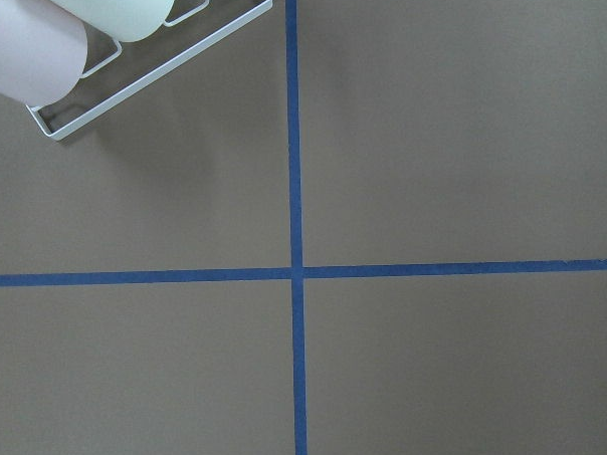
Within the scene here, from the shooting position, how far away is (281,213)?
40.1 centimetres

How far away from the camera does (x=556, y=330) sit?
1.299 ft

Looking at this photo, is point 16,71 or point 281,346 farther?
point 281,346

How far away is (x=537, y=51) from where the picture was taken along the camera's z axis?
0.411m

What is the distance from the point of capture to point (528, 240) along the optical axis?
0.401 meters

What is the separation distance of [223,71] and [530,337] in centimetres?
34.9

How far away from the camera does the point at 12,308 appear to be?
1.298 ft

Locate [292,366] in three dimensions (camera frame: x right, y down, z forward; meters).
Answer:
(-0.009, 0.117, 0.393)

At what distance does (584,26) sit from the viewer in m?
0.412

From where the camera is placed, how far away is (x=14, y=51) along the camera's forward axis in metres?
0.281

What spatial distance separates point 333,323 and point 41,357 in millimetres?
246

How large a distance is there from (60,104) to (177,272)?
0.176 metres

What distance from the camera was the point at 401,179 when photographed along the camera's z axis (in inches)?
15.88

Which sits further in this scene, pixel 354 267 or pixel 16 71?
pixel 354 267

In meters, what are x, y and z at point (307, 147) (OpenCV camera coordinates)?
(0.003, -0.070, 0.405)

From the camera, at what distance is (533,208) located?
40.2cm

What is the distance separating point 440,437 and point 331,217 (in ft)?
0.679

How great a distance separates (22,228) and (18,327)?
8.4 centimetres

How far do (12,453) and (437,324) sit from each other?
0.371 metres

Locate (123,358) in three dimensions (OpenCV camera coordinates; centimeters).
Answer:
(-15.1, 11.0, 39.3)
